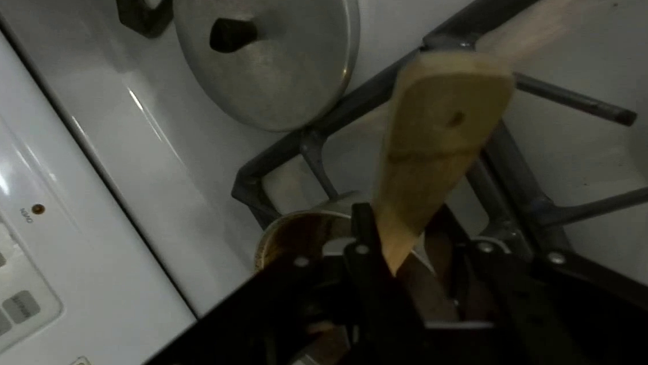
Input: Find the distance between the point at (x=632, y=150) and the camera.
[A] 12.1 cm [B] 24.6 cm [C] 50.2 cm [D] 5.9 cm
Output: B
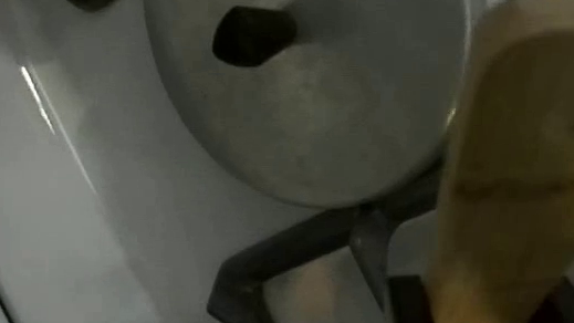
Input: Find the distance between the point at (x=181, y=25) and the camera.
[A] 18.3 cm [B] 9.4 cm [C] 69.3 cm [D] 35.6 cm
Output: D
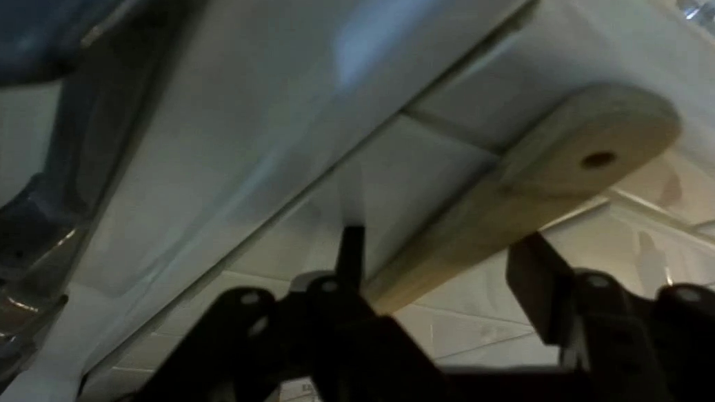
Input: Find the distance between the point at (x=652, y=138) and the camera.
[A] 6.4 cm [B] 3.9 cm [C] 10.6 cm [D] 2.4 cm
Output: C
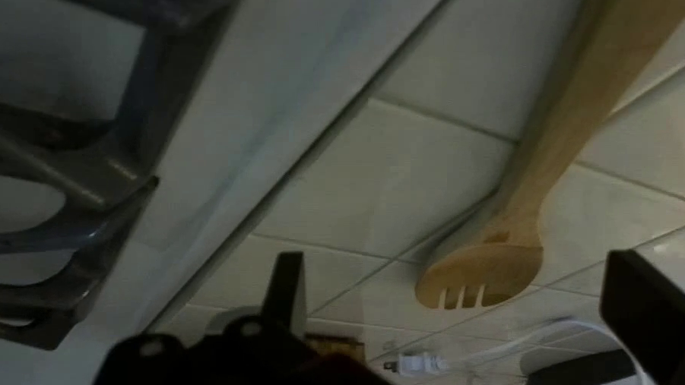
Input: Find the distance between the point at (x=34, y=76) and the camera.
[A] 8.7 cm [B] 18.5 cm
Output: B
